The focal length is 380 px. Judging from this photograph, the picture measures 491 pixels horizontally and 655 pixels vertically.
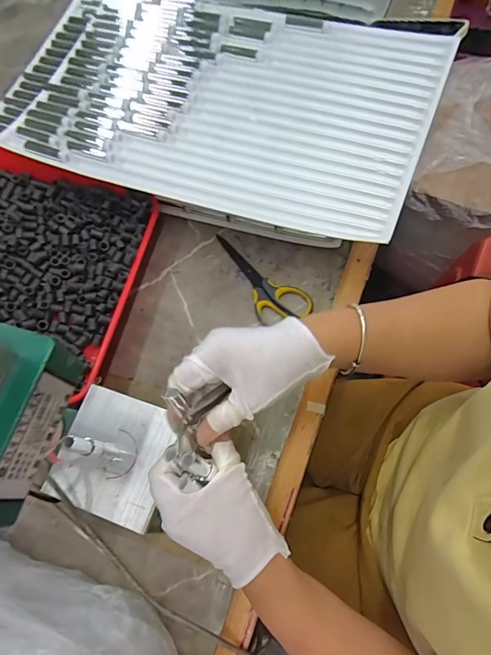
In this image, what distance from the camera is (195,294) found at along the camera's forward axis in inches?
19.97

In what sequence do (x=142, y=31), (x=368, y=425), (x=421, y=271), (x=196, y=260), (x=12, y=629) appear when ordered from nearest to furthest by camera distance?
(x=12, y=629) → (x=368, y=425) → (x=196, y=260) → (x=142, y=31) → (x=421, y=271)

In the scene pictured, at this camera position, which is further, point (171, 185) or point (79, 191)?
point (79, 191)

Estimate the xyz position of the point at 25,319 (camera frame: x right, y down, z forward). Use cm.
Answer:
(-26.1, -0.3, 46.5)

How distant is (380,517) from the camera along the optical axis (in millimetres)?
398

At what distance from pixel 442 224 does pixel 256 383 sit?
2.283ft

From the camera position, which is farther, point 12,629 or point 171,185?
point 171,185

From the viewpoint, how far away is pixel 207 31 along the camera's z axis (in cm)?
59.0

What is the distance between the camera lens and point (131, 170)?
0.493 meters

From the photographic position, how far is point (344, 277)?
0.480 m

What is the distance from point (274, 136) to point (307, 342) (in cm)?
31.4

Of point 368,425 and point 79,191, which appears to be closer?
point 368,425

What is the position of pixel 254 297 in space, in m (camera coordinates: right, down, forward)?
(0.011, -0.031, 0.487)

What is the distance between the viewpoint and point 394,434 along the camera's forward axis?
446mm

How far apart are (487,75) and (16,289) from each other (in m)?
1.010

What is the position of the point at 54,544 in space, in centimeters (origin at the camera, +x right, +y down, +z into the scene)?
(-21.1, 24.1, 38.6)

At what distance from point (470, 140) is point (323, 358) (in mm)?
764

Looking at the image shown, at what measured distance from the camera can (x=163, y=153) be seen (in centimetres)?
51.1

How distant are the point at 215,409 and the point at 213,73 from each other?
47.1 centimetres

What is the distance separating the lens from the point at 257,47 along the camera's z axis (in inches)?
22.18

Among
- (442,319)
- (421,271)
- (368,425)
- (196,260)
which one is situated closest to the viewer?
(442,319)

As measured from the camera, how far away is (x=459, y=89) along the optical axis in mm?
884

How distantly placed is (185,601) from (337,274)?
41.3cm
